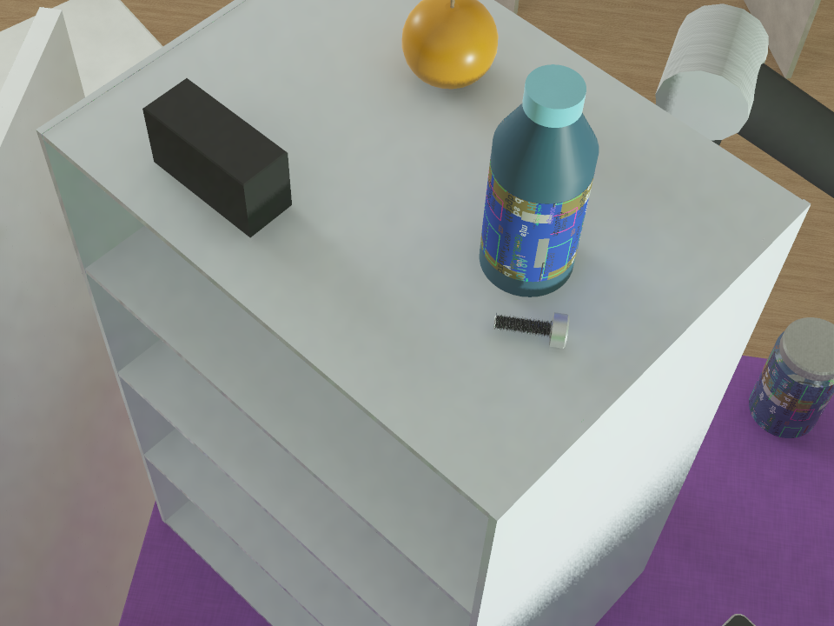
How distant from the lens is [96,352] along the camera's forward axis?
1.340 meters

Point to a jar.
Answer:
(796, 379)

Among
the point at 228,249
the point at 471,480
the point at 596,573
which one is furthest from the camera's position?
the point at 596,573

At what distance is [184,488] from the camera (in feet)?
3.591

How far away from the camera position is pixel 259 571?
3.938 ft

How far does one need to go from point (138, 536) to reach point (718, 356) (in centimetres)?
100.8

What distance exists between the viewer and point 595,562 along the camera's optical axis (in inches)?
37.61

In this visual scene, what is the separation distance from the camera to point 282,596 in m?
1.187

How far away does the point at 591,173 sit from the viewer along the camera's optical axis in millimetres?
640

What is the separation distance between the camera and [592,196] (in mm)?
753

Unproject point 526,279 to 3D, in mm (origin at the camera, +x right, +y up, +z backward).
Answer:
(61, 19, -696)

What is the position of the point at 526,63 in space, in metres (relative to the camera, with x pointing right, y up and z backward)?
(0.071, 0.162, -0.814)

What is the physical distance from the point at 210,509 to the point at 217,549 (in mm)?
141

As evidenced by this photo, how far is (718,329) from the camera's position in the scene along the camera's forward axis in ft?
2.521

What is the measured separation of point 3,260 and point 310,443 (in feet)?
1.283

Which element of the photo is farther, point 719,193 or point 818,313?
point 818,313

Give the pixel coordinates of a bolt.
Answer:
[540, 327]

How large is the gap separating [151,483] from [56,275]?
21.7 cm

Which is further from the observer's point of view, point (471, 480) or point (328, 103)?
point (328, 103)
